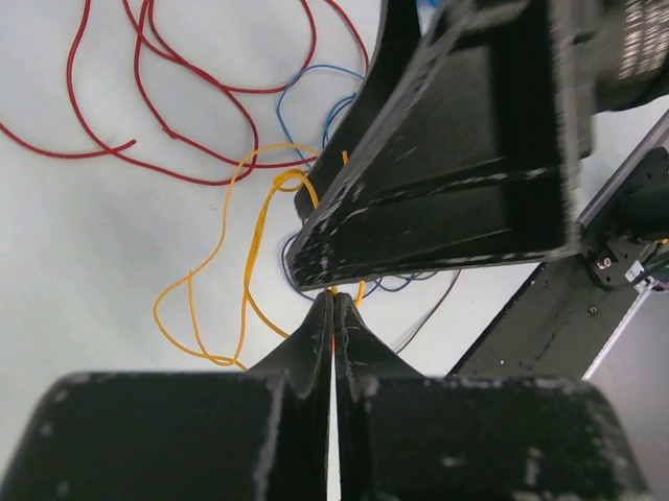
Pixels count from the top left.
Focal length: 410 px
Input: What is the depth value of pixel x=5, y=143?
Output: 28.5 cm
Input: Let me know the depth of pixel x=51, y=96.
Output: 29.7 cm
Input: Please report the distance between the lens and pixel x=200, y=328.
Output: 31.9 cm
